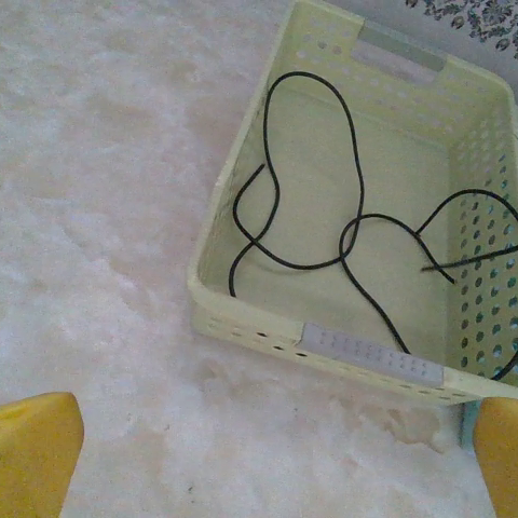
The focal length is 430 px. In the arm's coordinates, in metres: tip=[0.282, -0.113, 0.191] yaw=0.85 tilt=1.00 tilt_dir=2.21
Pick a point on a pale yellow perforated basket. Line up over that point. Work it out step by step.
Pale yellow perforated basket: at (434, 118)
Going straight down, the gripper lands at: (181, 467)
Offset right in the image ~ 0.201 m
Offset up in the image ~ 0.306 m
Image right, in the arm's axes = (cos(yaw), sin(yaw)) = (cos(0.85), sin(0.85)) = (0.660, 0.751)
Image up, in the arm's axes = (-sin(yaw), cos(yaw)) = (-0.751, 0.660)
Move = offset right * image right + offset up * image up = 0.201 * (0.660, 0.751) + 0.306 * (-0.751, 0.660) = (-0.097, 0.353) m
New position = tip + move = (0.282, -0.113) + (-0.097, 0.353) = (0.185, 0.240) m
Distance to move = sqrt((-0.097)**2 + 0.353**2) = 0.366 m
Lined up before the move (within 0.02 m)? 0.366 >= 0.02, so no
